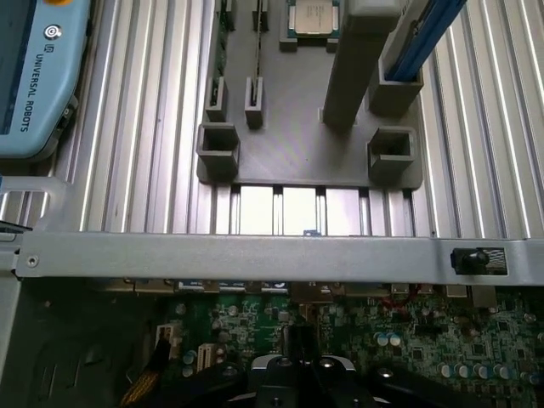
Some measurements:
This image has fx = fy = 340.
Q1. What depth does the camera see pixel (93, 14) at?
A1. 37.1 centimetres.

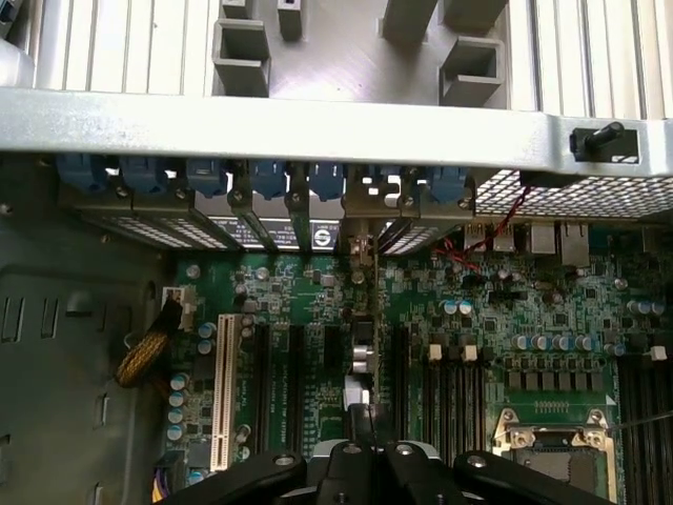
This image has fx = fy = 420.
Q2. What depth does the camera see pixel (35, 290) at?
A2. 13.7 centimetres.

